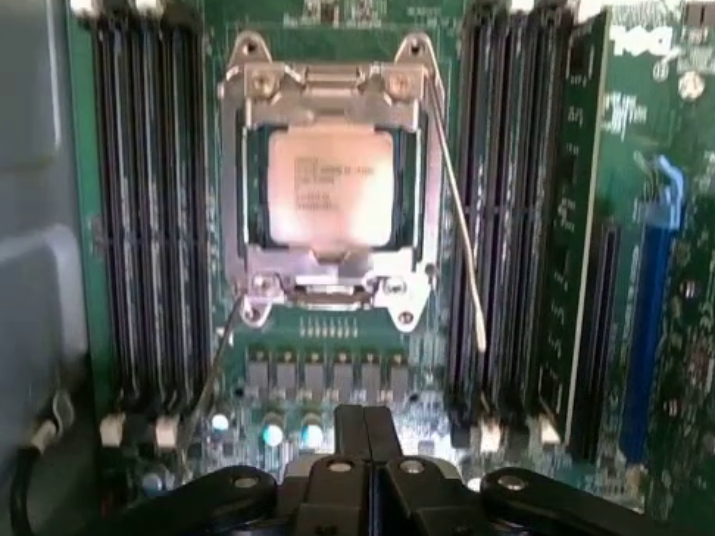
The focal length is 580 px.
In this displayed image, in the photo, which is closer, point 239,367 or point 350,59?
point 350,59

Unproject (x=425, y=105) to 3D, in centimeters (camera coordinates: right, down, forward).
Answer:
(2.3, -5.5, 19.6)

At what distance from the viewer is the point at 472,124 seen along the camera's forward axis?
0.197 metres

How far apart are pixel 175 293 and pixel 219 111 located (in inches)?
2.65

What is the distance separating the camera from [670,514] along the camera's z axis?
20.3 cm

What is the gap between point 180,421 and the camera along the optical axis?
0.212m

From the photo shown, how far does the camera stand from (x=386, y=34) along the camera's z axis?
0.630 feet

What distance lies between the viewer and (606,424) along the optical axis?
0.754 feet

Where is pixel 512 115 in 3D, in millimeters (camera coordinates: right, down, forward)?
(52, -52, 197)

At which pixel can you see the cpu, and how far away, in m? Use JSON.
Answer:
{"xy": [324, 184], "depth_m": 0.195}

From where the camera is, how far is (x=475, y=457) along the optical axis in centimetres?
23.0

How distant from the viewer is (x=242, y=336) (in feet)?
0.711

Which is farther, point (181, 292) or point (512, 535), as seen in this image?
point (181, 292)

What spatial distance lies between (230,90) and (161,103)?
2.4 cm

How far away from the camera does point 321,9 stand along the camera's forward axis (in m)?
0.189

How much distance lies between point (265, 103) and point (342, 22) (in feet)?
0.123

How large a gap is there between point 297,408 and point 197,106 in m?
0.117

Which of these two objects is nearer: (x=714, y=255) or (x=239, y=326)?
(x=714, y=255)
